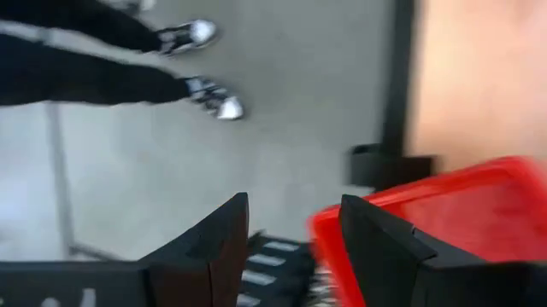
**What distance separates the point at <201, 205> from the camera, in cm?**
130.0 cm.

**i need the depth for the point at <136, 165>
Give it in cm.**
141.8 cm.

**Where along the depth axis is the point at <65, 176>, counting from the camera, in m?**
1.650 m.

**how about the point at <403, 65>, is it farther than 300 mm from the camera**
No.

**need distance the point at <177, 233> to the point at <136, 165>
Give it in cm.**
40.4 cm.

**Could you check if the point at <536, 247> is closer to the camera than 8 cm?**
No.

